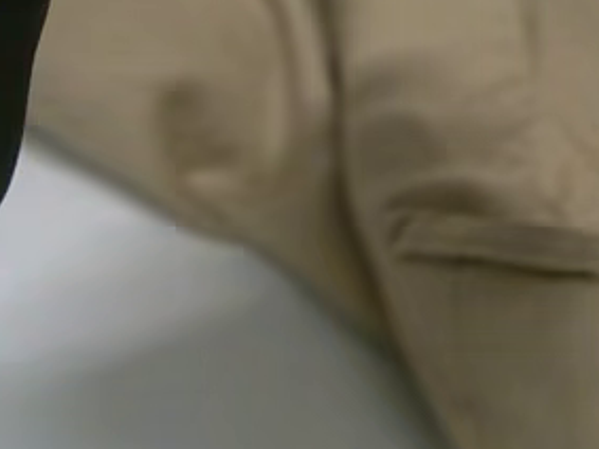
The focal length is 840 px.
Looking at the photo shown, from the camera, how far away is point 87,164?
290mm

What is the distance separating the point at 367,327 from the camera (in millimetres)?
295

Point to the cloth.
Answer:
(466, 106)

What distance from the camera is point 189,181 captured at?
0.963 ft

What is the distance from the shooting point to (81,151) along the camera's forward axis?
0.946ft

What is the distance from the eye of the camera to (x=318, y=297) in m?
0.297
